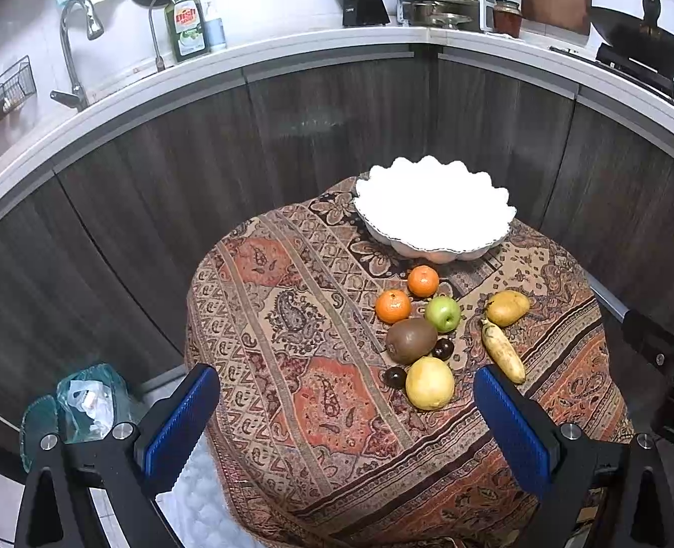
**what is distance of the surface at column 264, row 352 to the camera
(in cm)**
39.6 cm from the camera.

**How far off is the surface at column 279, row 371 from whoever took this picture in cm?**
Around 37.7 cm.

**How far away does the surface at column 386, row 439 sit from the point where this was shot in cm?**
30.5 cm.

